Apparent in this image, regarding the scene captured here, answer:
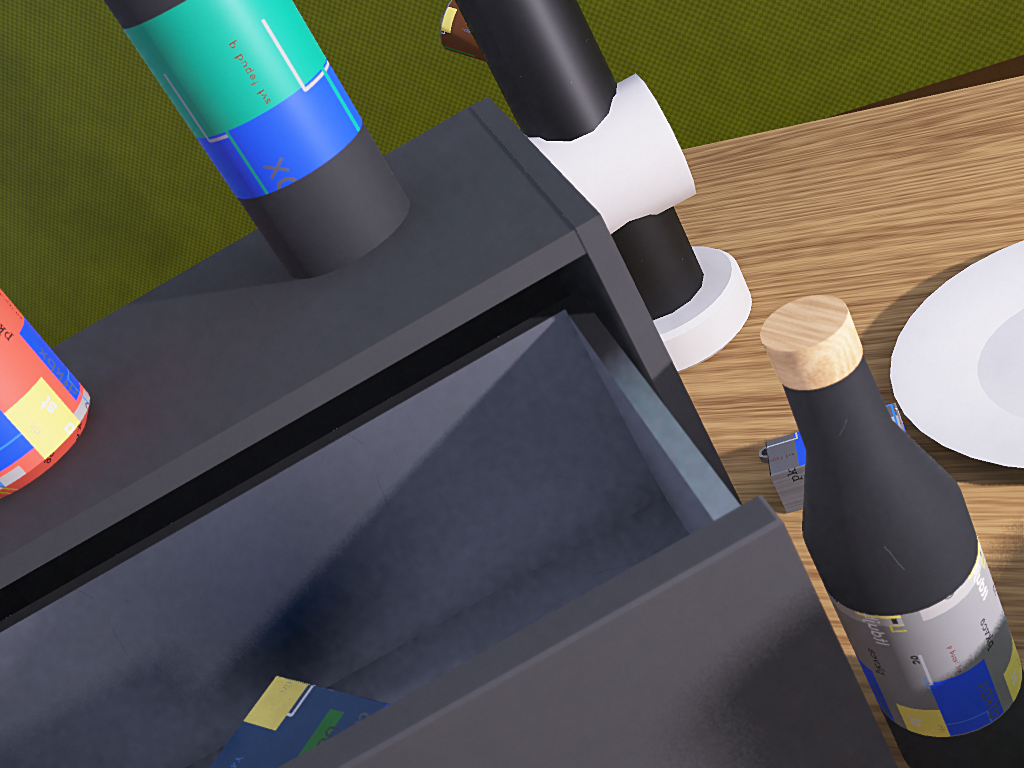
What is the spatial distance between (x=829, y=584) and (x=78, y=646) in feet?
0.948

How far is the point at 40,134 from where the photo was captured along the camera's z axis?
3.629 m

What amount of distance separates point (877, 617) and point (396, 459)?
0.621 feet

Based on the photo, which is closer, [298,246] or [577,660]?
[577,660]

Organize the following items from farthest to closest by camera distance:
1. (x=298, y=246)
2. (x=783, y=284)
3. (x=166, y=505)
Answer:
(x=783, y=284)
(x=166, y=505)
(x=298, y=246)

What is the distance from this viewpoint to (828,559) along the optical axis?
417 mm

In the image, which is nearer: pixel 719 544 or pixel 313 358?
pixel 719 544

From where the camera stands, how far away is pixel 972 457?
0.594 meters

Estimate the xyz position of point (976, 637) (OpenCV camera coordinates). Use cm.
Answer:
(17.5, 9.6, 42.7)

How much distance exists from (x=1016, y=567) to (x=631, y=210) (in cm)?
33.3

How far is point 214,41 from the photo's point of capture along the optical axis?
408mm

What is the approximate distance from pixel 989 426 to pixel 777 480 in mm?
116

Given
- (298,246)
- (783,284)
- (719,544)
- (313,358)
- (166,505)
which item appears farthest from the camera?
(783,284)

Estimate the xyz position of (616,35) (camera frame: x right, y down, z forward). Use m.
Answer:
(0.275, -0.916, 2.982)

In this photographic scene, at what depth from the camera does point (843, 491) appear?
1.312 feet

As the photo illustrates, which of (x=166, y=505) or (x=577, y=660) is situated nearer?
(x=577, y=660)

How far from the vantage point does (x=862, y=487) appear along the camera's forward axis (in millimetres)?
397

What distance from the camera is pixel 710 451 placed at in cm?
44.1

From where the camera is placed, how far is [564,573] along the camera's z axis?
1.518 feet

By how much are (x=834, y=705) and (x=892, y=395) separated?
1.432ft

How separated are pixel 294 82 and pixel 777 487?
35.8 cm

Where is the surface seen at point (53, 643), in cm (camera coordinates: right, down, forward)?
(-17.6, 9.9, 43.5)

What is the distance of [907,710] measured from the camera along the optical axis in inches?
17.85
